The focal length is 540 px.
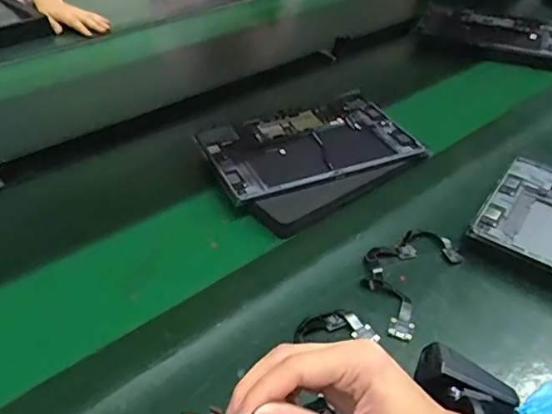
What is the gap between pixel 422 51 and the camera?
1003 millimetres

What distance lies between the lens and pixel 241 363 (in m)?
0.468

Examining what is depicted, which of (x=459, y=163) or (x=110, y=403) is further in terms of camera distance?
(x=459, y=163)

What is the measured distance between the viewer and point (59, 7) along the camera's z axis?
40.29 inches

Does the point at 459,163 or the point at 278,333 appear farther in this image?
the point at 459,163

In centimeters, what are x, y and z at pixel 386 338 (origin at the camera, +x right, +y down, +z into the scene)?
(10.0, 11.8, 48.6)

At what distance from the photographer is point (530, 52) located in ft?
2.778

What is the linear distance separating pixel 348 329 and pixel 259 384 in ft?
0.614

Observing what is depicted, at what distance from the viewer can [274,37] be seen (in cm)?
133.8

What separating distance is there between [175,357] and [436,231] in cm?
30.1

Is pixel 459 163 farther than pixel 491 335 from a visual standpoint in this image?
Yes

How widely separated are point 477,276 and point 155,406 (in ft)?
1.054

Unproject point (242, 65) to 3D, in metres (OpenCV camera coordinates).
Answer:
(-0.085, -0.361, 1.380)

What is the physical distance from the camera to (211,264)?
56.7cm

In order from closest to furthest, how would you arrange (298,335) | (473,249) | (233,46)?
(298,335) → (473,249) → (233,46)

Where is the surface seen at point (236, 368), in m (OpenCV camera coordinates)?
(-0.034, 0.138, 0.465)

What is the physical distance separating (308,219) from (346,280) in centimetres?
8.8

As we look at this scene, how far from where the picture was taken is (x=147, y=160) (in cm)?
74.2

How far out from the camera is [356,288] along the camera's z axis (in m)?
0.523

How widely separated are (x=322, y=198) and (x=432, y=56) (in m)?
0.529

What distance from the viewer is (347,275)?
538 millimetres

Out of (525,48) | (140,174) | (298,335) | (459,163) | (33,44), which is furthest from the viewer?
(33,44)
